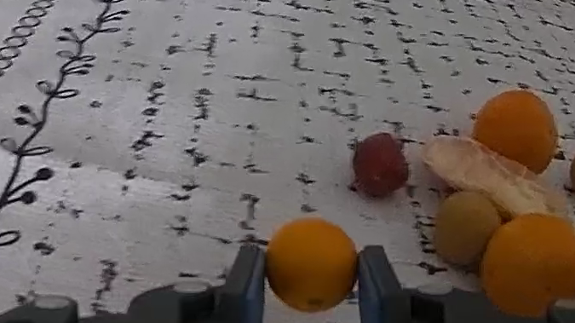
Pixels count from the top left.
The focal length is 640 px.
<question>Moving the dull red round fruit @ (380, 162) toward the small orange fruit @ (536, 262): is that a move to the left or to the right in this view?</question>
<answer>right</answer>
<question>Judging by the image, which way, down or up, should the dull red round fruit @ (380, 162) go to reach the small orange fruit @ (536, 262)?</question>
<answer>down</answer>
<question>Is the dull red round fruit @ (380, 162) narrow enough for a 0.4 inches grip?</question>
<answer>no</answer>
